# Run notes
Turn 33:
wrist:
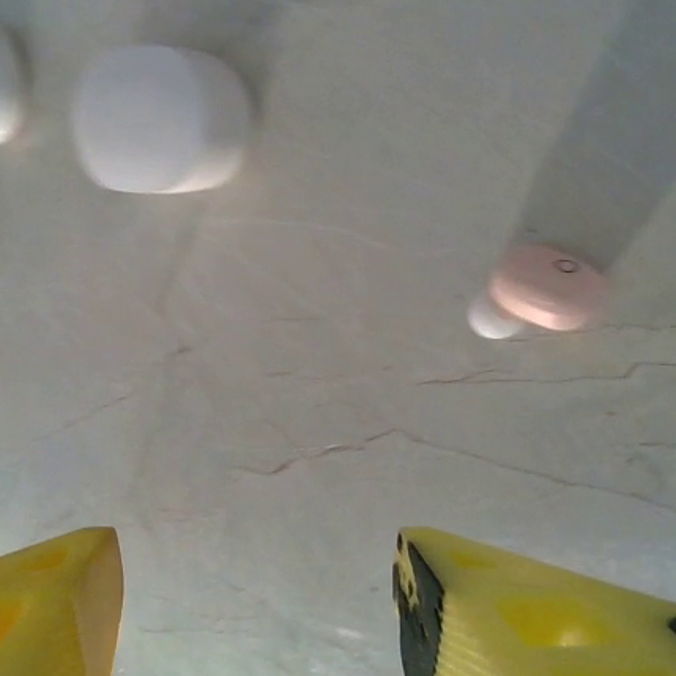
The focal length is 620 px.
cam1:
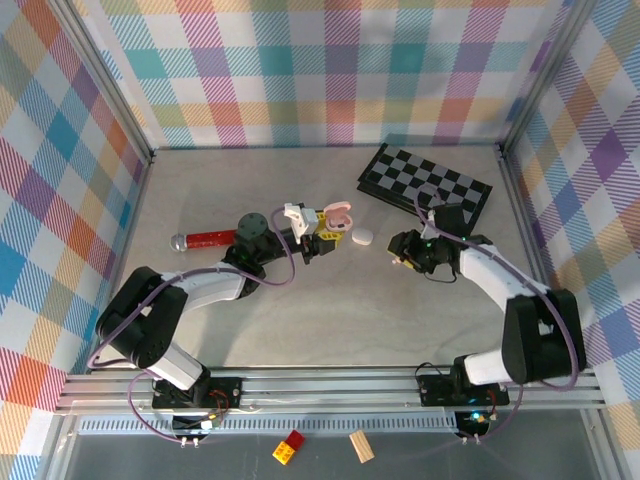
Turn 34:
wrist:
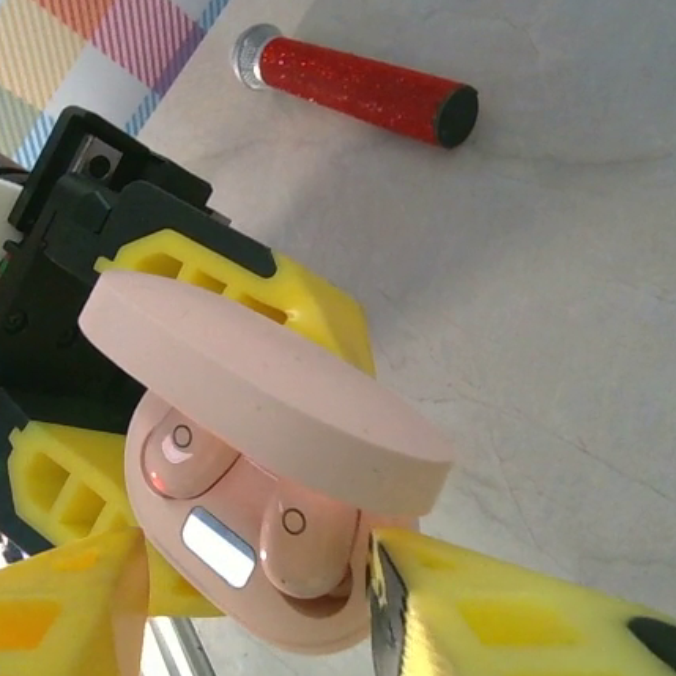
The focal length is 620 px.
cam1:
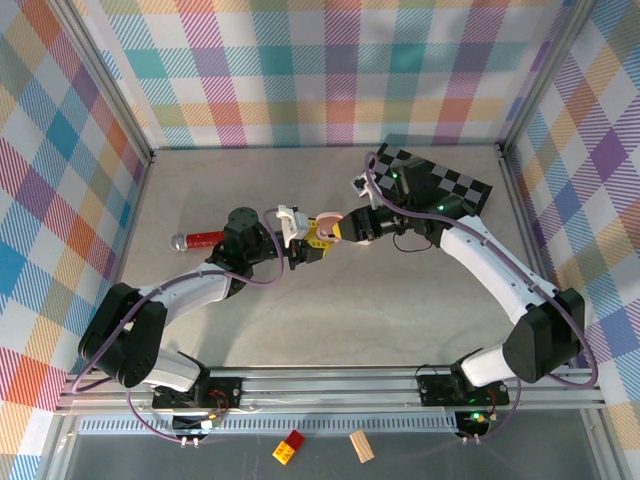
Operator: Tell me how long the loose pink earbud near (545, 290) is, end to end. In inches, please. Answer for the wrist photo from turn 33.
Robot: 1.0
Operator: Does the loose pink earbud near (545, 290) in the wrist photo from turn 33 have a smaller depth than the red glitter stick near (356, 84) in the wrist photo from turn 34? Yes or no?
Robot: Yes
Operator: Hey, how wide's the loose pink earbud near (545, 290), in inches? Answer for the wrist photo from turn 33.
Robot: 0.7
